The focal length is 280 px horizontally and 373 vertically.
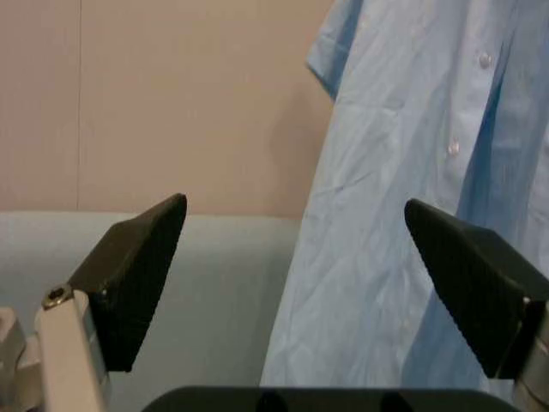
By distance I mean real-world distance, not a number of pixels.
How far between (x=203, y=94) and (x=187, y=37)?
8.3cm

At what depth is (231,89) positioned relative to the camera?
1.916 ft

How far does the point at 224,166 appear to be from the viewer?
24.13 inches

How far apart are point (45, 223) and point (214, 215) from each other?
29.8 cm

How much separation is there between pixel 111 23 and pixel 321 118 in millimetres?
471

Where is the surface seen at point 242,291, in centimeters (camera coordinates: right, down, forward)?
(-5.8, 12.5, 55.5)

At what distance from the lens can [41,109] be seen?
1.442 ft

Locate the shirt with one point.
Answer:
(403,214)

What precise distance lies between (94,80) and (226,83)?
0.236m

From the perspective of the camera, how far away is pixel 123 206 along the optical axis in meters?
0.530

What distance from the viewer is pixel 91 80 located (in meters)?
0.464

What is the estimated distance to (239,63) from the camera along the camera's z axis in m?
0.582

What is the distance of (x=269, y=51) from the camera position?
60.9cm

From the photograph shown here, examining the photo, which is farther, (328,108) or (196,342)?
(328,108)

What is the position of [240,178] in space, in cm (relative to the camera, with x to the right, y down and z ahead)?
(-7.1, -5.0, 63.8)

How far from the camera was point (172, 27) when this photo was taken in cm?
50.7
